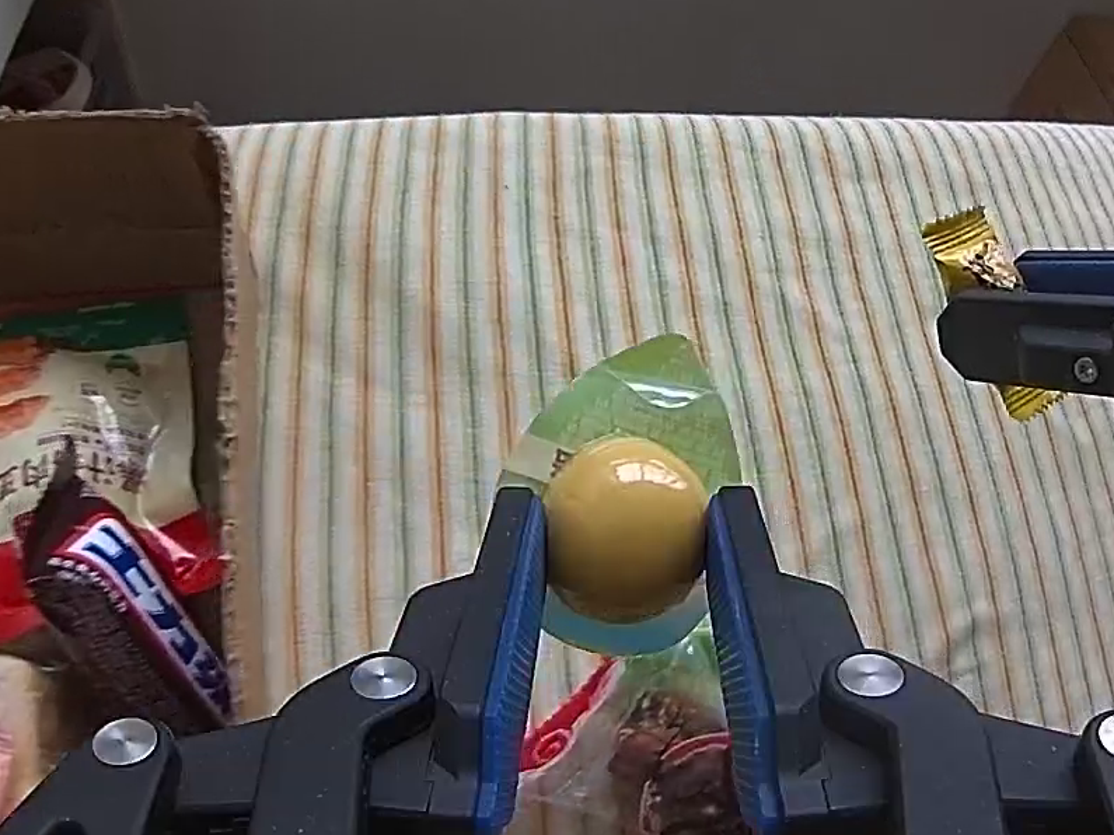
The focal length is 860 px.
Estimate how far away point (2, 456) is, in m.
0.156
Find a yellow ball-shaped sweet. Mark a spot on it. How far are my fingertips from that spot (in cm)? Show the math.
Where the fingertips would meet: at (624, 513), depth ~ 13.1 cm
Yellow ball-shaped sweet: at (622, 507), depth ~ 11.2 cm
Ahead = object depth - fingertip depth = 11.2 - 13.1 = -1.9 cm
Right of the fingertips ~ 0.0 cm
Down from the fingertips ~ -0.6 cm
Total distance = sqrt(ahead**2 + right**2 + down**2) = sqrt((-1.9)**2 + 0.0**2 + (-0.6)**2) = 2.0 cm
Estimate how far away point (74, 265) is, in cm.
20.5
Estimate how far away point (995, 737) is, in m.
0.068
